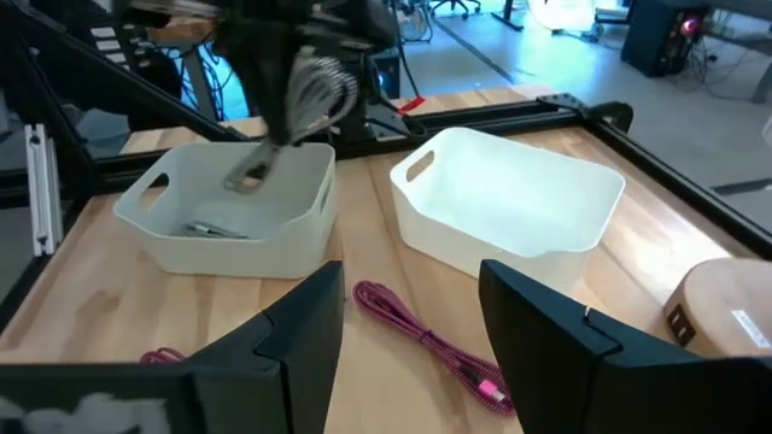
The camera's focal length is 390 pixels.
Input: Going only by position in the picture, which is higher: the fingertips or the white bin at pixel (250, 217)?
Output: The white bin at pixel (250, 217).
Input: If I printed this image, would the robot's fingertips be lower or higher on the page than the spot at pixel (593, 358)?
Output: Higher.
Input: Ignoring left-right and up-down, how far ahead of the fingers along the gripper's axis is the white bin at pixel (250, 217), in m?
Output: ~0.330 m.
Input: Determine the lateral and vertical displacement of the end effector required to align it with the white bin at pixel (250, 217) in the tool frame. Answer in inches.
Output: Left by 6.6 in, then down by 4.3 in.
